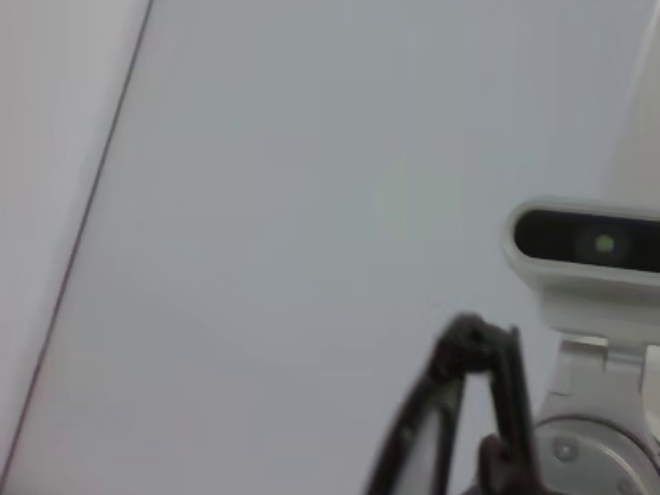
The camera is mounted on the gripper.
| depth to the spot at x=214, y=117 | 81.7 centimeters |
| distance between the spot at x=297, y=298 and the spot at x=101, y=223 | 17.1 centimeters |
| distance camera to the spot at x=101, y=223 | 83.1 centimeters |
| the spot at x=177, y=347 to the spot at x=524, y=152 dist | 31.1 centimeters |
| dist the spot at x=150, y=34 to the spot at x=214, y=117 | 8.6 centimeters |
